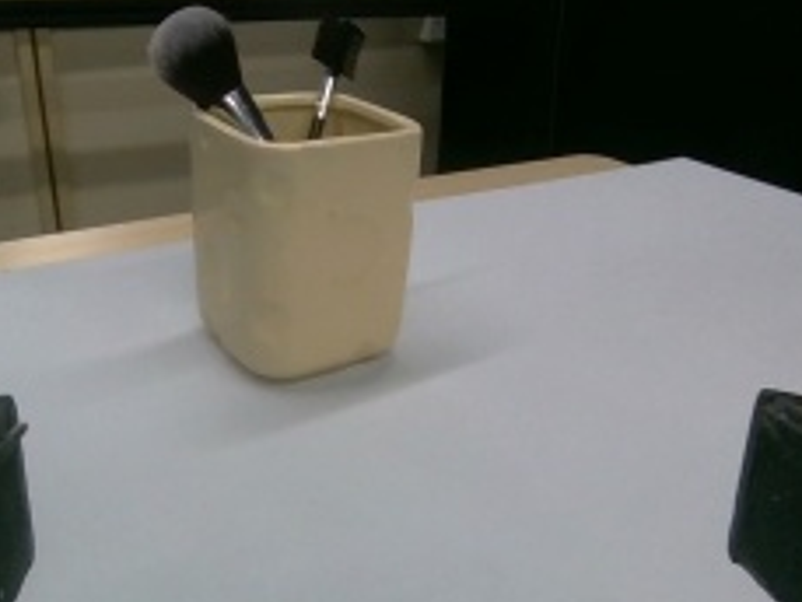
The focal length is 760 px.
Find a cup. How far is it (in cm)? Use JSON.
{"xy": [302, 204], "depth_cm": 29.5}
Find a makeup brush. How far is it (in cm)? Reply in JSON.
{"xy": [194, 47], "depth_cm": 30.7}
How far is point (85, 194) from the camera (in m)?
1.568
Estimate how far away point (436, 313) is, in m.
0.412
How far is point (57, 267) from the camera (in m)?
0.443
